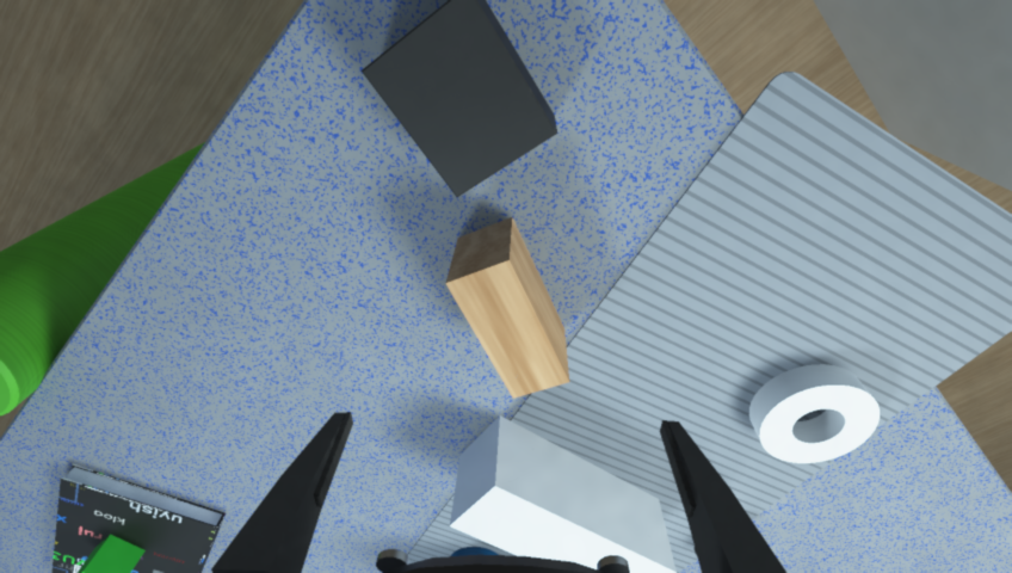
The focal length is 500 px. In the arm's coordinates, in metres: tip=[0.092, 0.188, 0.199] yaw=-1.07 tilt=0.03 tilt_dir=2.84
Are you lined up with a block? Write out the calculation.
Block: at (508, 308)
Spot straight below the gripper: (518, 191)
Gap right in the picture ~ -0.002 m
Gap up in the picture ~ -0.042 m
Picture right, in the arm's axes = (cos(yaw), sin(yaw)) = (cos(-1.07), sin(-1.07)) = (0.480, -0.877)
Picture up, in the arm's axes = (-sin(yaw), cos(yaw)) = (0.877, 0.480)
Move = gap right * picture right + gap up * picture up = -0.002 * (0.480, -0.877) + (-0.042) * (0.877, 0.480) = (-0.038, -0.018) m
Goal = tip + move = (0.092, 0.188) + (-0.038, -0.018) = (0.054, 0.170) m
Length of the move = sqrt((-0.038)**2 + (-0.018)**2) = 0.042 m
Lined up (within 0.02 m)? 0.042 >= 0.02, so no
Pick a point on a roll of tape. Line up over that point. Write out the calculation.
Roll of tape: at (820, 430)
Spot straight below the gripper: (518, 191)
Gap right in the picture ~ 0.207 m
Gap up in the picture ~ -0.158 m
Picture right, in the arm's axes = (cos(yaw), sin(yaw)) = (cos(-1.07), sin(-1.07)) = (0.480, -0.877)
Picture up, in the arm's axes = (-sin(yaw), cos(yaw)) = (0.877, 0.480)
Move = gap right * picture right + gap up * picture up = 0.207 * (0.480, -0.877) + (-0.158) * (0.877, 0.480) = (-0.039, -0.257) m
Goal = tip + move = (0.092, 0.188) + (-0.039, -0.257) = (0.053, -0.069) m
Length of the move = sqrt((-0.039)**2 + (-0.257)**2) = 0.260 m
Already lined up (within 0.02 m)? 0.260 >= 0.02, so no
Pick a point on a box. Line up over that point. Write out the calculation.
Box: at (463, 93)
Spot straight below the gripper: (518, 191)
Gap right in the picture ~ -0.024 m
Gap up in the picture ~ 0.056 m
Picture right, in the arm's axes = (cos(yaw), sin(yaw)) = (cos(-1.07), sin(-1.07)) = (0.480, -0.877)
Picture up, in the arm's axes = (-sin(yaw), cos(yaw)) = (0.877, 0.480)
Move = gap right * picture right + gap up * picture up = -0.024 * (0.480, -0.877) + 0.056 * (0.877, 0.480) = (0.038, 0.048) m
Goal = tip + move = (0.092, 0.188) + (0.038, 0.048) = (0.130, 0.236) m
Length of the move = sqrt(0.038**2 + 0.048**2) = 0.061 m
Already lined up (within 0.02 m)? 0.061 >= 0.02, so no
